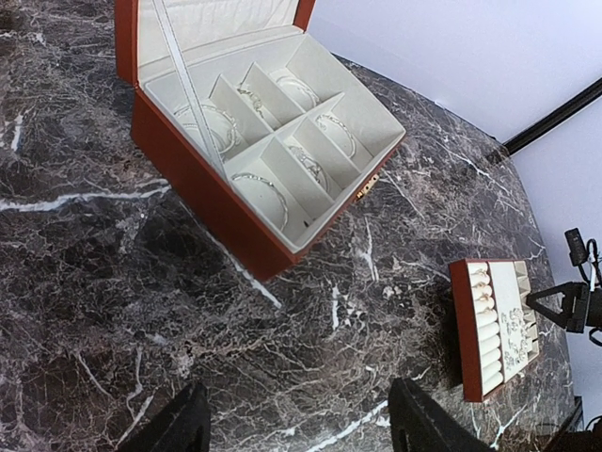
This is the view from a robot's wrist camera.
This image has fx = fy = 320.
**Question:** If the gripper shifted slightly right, as seen from its camera, would its distance to the box lid become smaller or larger?
A: larger
B: smaller
**Answer:** A

**Question:** If the gripper closed right now aiming at the box lid, on which side of the box lid, from the camera's view, would the gripper close, left or right?
A: left
B: right
**Answer:** B

